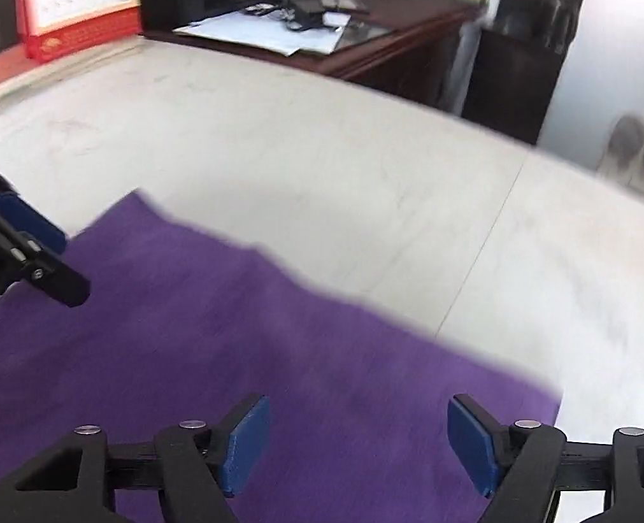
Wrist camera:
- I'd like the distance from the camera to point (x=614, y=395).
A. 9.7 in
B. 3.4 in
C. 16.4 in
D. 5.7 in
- A. 9.7 in
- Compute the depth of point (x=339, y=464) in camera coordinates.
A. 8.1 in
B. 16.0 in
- A. 8.1 in
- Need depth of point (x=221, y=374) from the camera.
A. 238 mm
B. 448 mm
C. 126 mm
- A. 238 mm
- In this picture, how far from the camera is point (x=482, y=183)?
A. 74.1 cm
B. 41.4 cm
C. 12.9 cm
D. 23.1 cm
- B. 41.4 cm
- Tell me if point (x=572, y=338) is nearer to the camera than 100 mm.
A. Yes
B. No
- B. No
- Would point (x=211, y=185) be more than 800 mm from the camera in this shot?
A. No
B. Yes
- A. No
